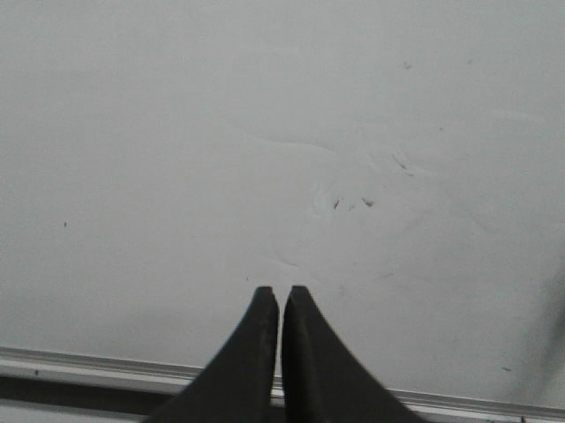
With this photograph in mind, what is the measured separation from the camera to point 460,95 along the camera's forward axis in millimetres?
226

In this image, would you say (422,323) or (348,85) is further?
(422,323)

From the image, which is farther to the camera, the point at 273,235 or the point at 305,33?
the point at 273,235

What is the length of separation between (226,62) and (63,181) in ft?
0.359

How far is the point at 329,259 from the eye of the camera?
0.250m

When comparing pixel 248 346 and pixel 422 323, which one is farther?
pixel 422 323

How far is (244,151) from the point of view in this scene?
23.3 centimetres

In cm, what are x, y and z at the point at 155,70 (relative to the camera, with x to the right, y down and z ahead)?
(-6.5, -6.3, 22.3)

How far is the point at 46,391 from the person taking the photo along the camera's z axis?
27.5cm

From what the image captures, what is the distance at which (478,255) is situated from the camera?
0.250m

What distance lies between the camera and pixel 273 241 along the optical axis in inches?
9.73

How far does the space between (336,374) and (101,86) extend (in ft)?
0.658

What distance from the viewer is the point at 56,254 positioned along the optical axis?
24.8cm

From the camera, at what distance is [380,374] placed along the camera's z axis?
0.273 metres

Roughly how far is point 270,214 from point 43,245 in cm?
12.9

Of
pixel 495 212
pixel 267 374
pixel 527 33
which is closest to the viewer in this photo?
pixel 267 374

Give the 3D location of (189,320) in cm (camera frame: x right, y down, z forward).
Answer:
(-5.6, 7.5, 26.0)

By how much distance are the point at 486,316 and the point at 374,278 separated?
0.072 metres

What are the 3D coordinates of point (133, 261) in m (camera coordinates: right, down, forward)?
(-0.085, 0.038, 0.249)

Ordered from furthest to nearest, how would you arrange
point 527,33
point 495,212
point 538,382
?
point 538,382
point 495,212
point 527,33

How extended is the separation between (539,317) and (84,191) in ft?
0.894

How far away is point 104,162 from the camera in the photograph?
0.234 meters

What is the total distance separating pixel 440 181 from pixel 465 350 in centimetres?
10.9
